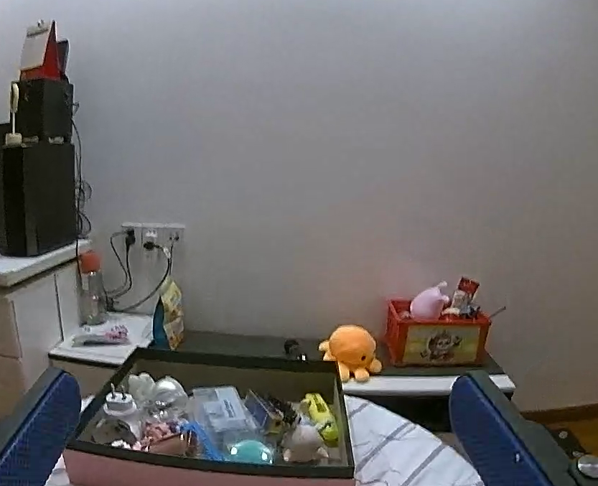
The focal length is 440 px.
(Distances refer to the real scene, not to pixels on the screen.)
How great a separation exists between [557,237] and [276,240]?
105.7 cm

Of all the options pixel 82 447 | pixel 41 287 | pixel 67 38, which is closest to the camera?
pixel 82 447

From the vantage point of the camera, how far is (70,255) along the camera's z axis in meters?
1.332

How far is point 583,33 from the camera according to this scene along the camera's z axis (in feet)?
4.389

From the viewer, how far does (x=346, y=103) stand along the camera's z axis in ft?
4.638

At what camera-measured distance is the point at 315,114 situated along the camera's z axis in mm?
1422

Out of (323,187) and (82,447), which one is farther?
(323,187)

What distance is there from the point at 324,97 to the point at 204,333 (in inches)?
36.14

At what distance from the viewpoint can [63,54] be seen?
1274 mm

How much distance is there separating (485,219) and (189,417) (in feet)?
4.296

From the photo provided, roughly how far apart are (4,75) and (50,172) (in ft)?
2.057

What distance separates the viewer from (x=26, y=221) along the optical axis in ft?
3.832

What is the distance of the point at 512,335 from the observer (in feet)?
5.030

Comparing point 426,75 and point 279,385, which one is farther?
point 426,75

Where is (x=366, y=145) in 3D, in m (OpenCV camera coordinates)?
(0.226, -0.323, 1.436)

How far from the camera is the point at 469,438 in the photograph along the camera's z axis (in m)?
0.101

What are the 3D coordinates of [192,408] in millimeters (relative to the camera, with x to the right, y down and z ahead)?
(-118, 188, 467)

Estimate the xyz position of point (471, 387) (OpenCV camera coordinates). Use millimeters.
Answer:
(45, 37, 104)

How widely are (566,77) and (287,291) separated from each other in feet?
4.384

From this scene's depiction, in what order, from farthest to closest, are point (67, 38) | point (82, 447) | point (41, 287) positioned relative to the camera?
point (67, 38) → point (41, 287) → point (82, 447)

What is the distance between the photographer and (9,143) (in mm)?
1127

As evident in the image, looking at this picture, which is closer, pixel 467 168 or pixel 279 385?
pixel 279 385

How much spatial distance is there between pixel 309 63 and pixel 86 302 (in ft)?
3.674
